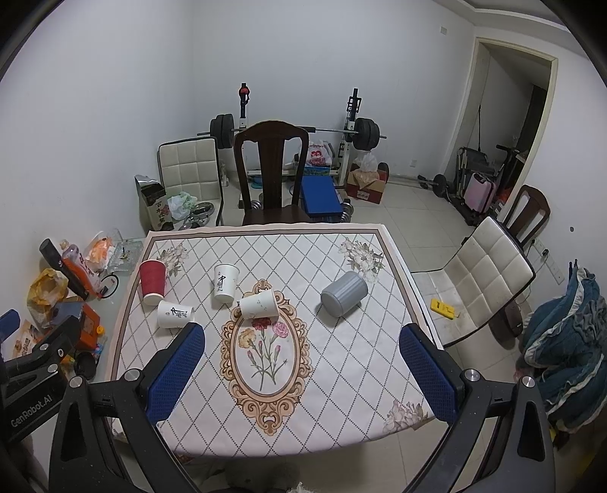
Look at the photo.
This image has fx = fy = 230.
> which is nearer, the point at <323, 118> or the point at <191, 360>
The point at <191, 360>
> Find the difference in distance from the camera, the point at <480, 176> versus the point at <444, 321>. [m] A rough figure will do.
1.1 metres
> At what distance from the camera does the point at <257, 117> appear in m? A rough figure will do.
1.9 metres
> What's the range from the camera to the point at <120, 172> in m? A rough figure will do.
0.8 metres
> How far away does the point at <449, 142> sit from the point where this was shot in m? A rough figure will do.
2.3 metres
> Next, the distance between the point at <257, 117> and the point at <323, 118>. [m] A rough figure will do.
0.6 metres
